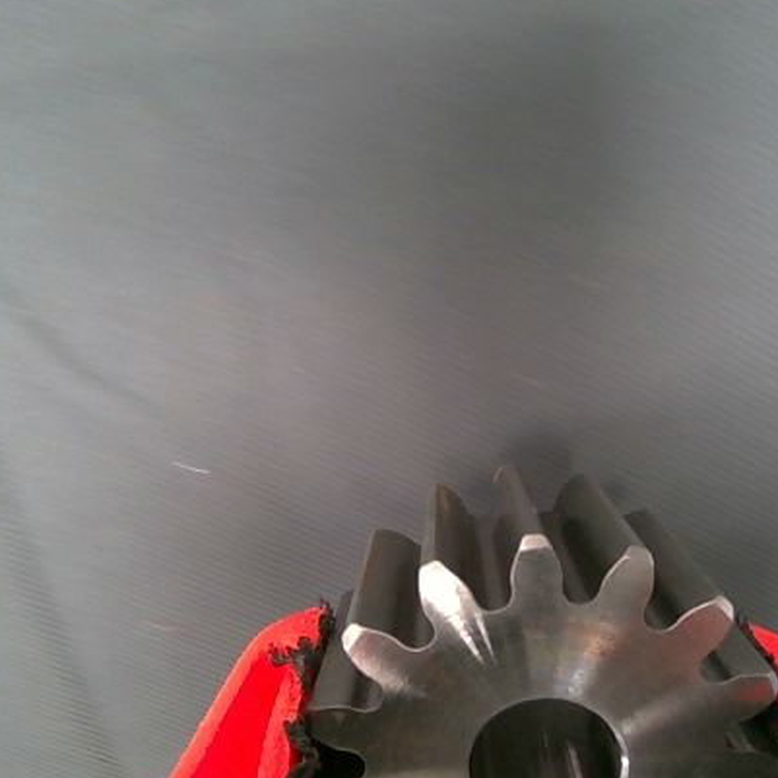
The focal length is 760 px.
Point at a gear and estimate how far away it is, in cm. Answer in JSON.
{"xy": [546, 742], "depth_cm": 7.9}
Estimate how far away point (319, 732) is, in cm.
7.4
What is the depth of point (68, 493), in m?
0.119
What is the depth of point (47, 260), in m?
0.106
